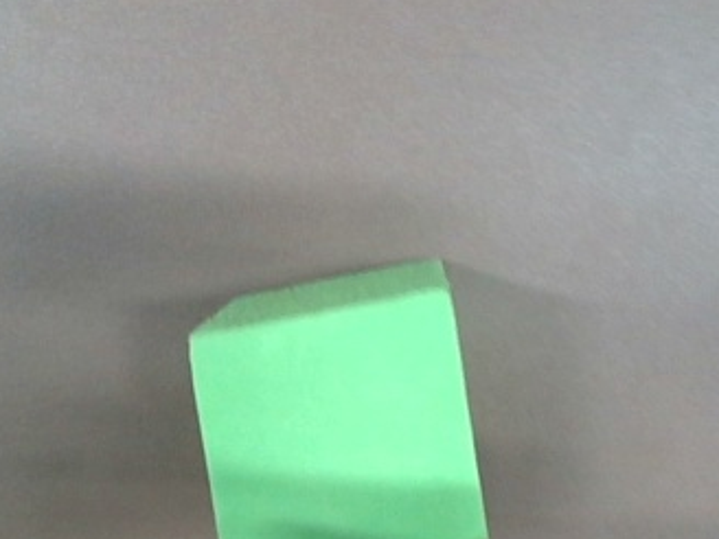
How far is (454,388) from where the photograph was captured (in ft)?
0.609

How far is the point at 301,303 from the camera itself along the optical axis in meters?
0.210

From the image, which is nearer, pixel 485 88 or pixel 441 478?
pixel 441 478

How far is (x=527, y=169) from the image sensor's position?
235 mm

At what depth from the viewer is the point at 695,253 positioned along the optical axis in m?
0.234

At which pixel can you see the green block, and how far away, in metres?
(338,426), 0.188 metres

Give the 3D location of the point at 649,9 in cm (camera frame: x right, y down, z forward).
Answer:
(8.0, -7.1, 22.7)

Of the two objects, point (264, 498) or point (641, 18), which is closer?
point (264, 498)

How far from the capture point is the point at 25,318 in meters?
0.250

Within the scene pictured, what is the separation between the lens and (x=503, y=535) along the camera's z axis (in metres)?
0.248

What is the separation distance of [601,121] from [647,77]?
17 millimetres

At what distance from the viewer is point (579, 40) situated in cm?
23.0

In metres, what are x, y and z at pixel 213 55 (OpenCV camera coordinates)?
(-0.040, -0.059, 0.238)

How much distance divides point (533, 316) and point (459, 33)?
0.082 metres

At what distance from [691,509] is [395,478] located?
10.7 cm

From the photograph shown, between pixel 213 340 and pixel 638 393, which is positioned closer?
pixel 213 340

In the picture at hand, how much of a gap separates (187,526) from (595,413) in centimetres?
12.5

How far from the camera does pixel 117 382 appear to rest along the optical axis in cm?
25.1
